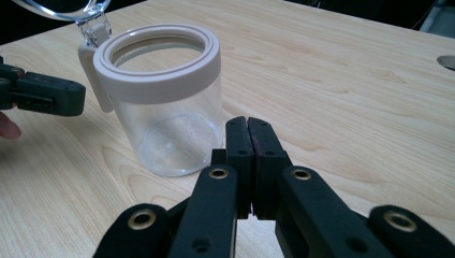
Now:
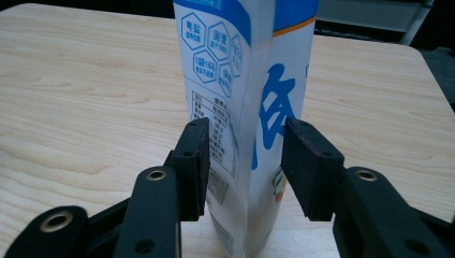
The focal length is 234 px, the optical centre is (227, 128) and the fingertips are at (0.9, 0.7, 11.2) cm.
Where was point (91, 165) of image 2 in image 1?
[304, 141]
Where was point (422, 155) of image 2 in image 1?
out of view
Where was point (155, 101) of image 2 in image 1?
[356, 95]
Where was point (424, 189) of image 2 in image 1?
out of view
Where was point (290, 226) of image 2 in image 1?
out of view
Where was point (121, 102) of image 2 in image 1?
[319, 88]
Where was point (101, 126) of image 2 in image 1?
[304, 105]
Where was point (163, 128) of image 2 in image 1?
[373, 125]
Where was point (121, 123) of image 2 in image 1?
[325, 108]
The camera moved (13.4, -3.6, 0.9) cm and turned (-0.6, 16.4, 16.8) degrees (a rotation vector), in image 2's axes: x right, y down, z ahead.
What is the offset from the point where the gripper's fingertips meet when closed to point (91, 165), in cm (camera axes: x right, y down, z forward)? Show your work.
Match in image 1: (304, 141)
Lens distortion: small
With the camera's turn undone = (304, 141) rotated by (0.6, -16.4, -16.8) degrees = (235, 126)
Shift in x = 235 - 91 = 144 px
Pixels from centre = 235 - 227 = 8 px
Depth = (focal length · move right - pixels from centre · move ahead) / shift = (234 · 13.4 - 8 · 0.9) / 144 = (3135.6 - 7.2) / 144 = 3128.4 / 144 = 21.7 cm
Right of the camera = (x - centre x) · depth / focal length = (91 - 227) · 21.7 / 234 = -12.6 cm
Down from the camera = (y - centre y) · depth / focal length = (165 - 128) · 21.7 / 234 = 3.4 cm
From the fingertips = (right, down, depth) - fingertips = (-12.6, 3.4, 21.7) - (0.9, 0.7, 11.2) = (-13.5, 2.7, 10.5) cm
Between the fingers? no
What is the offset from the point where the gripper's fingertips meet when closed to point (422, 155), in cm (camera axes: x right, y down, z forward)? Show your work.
Match in image 1: out of view, so can't triangulate
Estimated depth ≈ 21.6 cm
Right of the camera ≈ 18.2 cm
Down from the camera ≈ 2.5 cm
From the fingertips = (right, down, depth) - fingertips = (18.2, 2.5, 21.6) - (0.9, 0.7, 11.2) = (17.3, 1.8, 10.4) cm
Between the fingers? no
